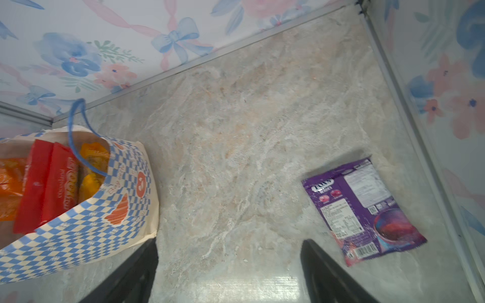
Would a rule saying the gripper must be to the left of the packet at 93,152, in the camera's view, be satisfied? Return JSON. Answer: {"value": "no"}
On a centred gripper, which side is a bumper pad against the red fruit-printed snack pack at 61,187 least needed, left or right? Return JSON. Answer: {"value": "right"}
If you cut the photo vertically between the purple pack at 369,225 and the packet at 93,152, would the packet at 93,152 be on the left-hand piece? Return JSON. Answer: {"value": "yes"}
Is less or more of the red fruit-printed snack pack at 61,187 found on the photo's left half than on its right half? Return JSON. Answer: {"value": "more"}
